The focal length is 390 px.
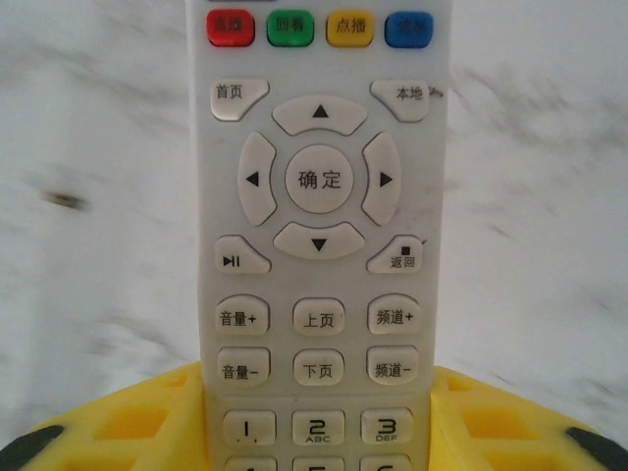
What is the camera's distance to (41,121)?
372 mm

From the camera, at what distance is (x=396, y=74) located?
0.070 m

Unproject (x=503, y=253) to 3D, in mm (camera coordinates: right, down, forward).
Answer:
(91, 7, 184)

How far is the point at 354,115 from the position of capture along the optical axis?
7.0 centimetres

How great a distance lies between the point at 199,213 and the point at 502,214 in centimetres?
15.9

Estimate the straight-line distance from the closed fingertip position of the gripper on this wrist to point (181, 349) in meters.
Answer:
0.210

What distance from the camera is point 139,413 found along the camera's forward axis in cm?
7.0

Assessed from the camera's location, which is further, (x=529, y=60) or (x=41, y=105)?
(x=41, y=105)

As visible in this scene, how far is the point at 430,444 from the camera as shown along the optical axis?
6.3 cm

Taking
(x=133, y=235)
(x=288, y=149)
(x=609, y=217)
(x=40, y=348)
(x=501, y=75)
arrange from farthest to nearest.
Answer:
(x=40, y=348) > (x=133, y=235) > (x=501, y=75) > (x=609, y=217) > (x=288, y=149)

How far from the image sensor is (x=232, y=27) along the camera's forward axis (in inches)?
2.68

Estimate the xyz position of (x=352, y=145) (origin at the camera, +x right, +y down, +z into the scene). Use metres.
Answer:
(0.007, -0.017, 0.071)

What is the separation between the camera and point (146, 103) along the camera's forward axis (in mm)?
305

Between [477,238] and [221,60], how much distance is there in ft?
0.519

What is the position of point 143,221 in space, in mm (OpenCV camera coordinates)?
(-132, -14, 299)

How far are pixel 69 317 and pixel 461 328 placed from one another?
32.5 cm

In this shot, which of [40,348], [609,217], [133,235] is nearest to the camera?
[609,217]

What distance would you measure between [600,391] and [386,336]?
5.81 inches

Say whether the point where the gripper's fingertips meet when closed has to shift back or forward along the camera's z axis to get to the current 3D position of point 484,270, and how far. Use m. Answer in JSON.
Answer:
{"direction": "forward", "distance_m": 0.095}

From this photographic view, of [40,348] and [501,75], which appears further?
[40,348]

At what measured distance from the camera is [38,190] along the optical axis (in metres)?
0.369

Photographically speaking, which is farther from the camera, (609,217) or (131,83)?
(131,83)

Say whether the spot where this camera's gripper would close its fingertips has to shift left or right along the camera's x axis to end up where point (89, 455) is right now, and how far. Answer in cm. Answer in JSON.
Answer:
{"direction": "left", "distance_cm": 3.4}

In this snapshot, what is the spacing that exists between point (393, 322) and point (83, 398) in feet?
1.132

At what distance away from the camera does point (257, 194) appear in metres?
0.072

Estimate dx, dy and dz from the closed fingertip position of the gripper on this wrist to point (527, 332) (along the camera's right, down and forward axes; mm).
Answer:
(99, 7, 85)
